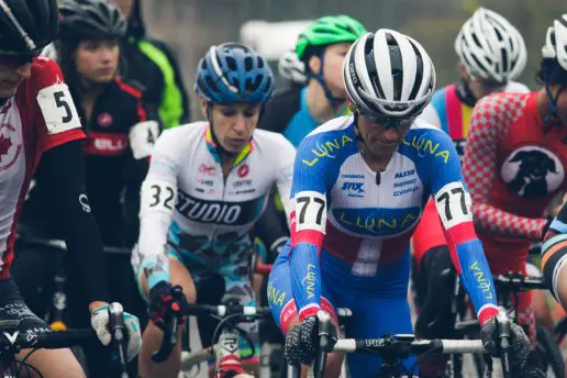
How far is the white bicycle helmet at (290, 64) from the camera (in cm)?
2602.3
